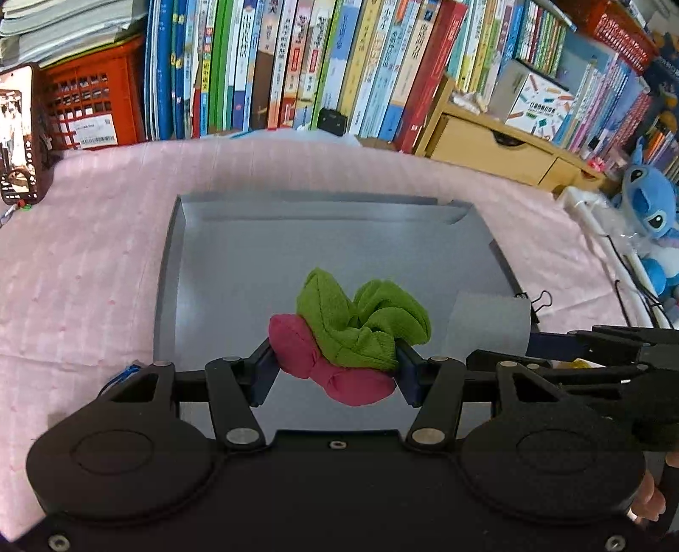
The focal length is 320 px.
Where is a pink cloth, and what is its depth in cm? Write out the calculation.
Location: (291, 338)
Edge pixels: (268, 328), (378, 400)
Apparent size = √((378 − 268)² + (400 − 328)²) = 131 px
Real size ≈ 5.5 cm
Depth = focal length × real size / apparent size = 320 × 5.5 / 131 = 13.4 cm
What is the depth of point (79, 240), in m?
0.218
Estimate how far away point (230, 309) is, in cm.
21.9
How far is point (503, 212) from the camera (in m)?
0.386
